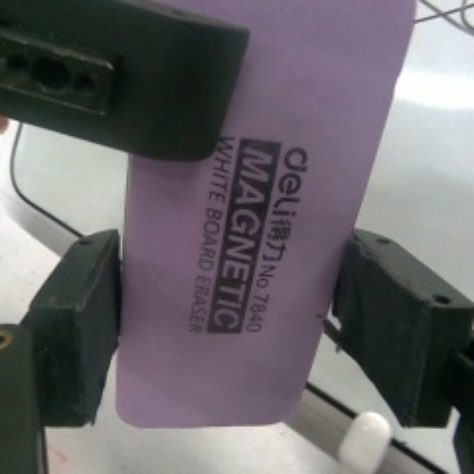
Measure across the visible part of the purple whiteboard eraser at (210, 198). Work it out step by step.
Real span: about 4.7 cm
Edge pixels: (129, 179), (350, 231)
Apparent span = sqrt((350 - 129)^2 + (231 - 179)^2) = 227 px
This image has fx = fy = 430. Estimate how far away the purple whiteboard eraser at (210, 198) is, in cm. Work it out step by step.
Distance = focal length * real span / apparent span = 430 * 4.7 / 227 = 8.9 cm
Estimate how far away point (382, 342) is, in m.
0.080
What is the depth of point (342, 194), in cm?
8.6
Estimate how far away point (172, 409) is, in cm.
10.0
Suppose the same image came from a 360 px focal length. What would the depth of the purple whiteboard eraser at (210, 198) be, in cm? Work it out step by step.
Distance = focal length * real span / apparent span = 360 * 4.7 / 227 = 7.5 cm
